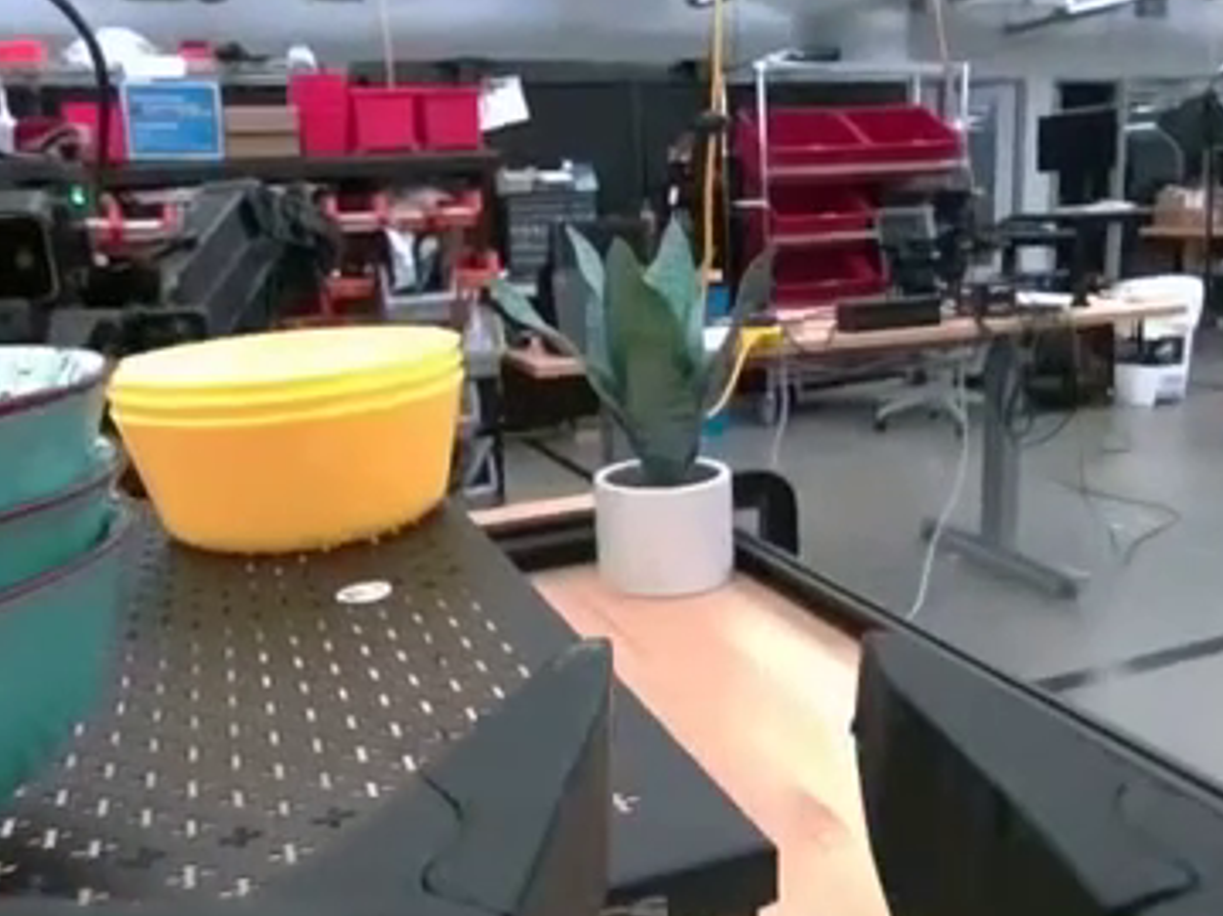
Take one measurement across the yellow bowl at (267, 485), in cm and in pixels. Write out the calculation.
True span: about 9.9 cm
Edges: (147, 486), (452, 456)
Span in pixels = sqrt((452 - 147)^2 + (486 - 456)^2) = 306 px
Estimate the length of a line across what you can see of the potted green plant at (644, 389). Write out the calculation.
True span: about 25.5 cm
Edges: (585, 238), (721, 584)
Span in pixels = sqrt((721 - 585)^2 + (584 - 238)^2) = 372 px
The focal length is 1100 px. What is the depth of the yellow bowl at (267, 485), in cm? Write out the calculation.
Distance = focal length * true span / span in pixels = 1100 * 9.9 / 306 = 35.6 cm
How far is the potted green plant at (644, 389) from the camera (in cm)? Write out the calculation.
Distance = focal length * true span / span in pixels = 1100 * 25.5 / 372 = 75.4 cm
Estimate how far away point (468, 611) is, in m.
0.285
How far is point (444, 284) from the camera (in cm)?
264.9
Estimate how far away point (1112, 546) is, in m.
3.569
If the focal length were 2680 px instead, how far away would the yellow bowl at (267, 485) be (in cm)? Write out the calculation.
Distance = focal length * true span / span in pixels = 2680 * 9.9 / 306 = 86.7 cm
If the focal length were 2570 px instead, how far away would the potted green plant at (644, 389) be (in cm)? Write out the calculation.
Distance = focal length * true span / span in pixels = 2570 * 25.5 / 372 = 176.2 cm
